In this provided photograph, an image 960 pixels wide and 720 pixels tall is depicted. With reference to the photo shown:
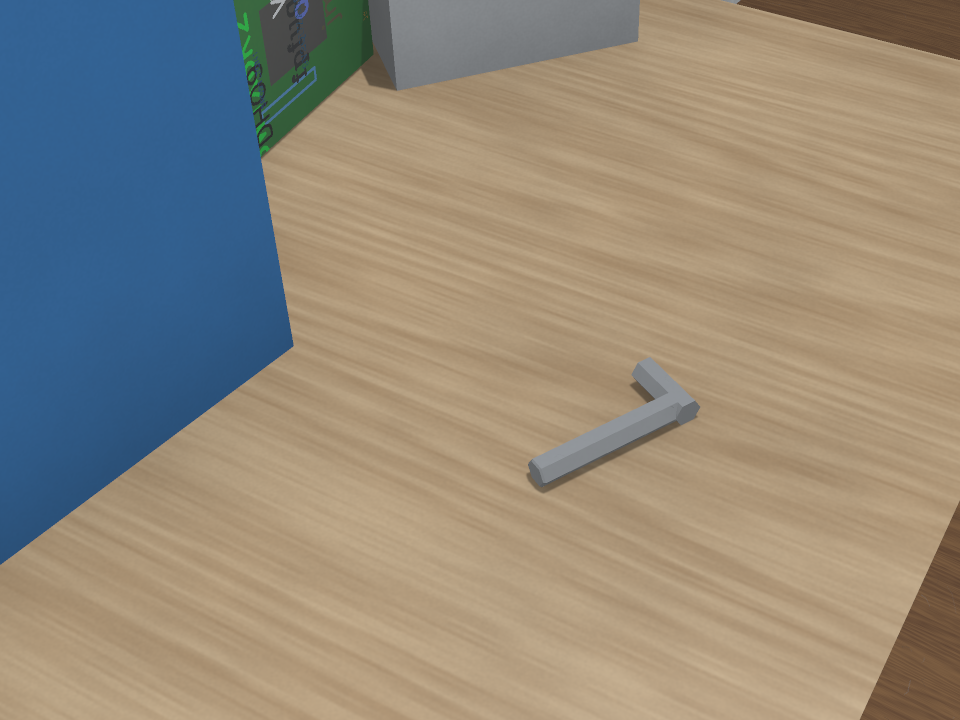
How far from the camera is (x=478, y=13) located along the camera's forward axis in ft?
1.20

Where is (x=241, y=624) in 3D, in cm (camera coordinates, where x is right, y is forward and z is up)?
(-4.2, 25.3, -4.7)

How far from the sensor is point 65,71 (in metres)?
0.23

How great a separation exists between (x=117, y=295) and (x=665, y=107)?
163 mm

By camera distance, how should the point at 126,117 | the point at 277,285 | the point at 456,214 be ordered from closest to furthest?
1. the point at 126,117
2. the point at 277,285
3. the point at 456,214

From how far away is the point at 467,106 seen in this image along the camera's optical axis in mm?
367

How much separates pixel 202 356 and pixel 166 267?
0.083 feet

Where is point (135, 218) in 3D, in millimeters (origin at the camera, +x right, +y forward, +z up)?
(-61, 252, 25)

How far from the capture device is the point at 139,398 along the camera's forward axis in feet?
0.90

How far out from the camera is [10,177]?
0.746 feet

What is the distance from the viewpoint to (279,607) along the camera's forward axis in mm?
255

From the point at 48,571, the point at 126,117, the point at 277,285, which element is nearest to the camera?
the point at 126,117

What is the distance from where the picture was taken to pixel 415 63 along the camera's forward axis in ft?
1.21

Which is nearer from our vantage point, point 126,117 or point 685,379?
point 126,117

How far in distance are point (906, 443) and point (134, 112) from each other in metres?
0.16

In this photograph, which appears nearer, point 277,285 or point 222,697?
point 222,697

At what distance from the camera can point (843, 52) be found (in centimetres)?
37.9

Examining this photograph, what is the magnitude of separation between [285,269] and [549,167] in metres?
0.07

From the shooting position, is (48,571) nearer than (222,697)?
No

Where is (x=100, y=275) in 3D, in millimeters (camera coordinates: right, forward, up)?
(-67, 252, 15)

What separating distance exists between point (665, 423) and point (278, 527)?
0.08m

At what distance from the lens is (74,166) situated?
0.776 ft
